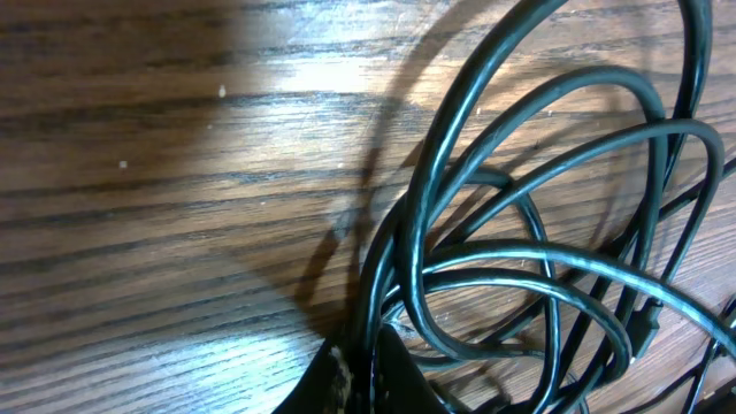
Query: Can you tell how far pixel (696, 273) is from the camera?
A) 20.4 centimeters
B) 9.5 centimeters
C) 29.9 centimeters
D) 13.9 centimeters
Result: A
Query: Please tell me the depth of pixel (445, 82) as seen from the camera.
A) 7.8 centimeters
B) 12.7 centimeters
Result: A
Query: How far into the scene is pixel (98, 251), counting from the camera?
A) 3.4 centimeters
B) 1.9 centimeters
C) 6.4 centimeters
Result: C
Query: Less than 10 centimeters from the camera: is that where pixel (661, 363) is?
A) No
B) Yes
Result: A
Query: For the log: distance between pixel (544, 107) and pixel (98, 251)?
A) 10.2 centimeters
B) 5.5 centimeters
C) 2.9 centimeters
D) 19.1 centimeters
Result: A
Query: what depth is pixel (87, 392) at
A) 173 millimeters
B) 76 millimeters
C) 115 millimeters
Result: B
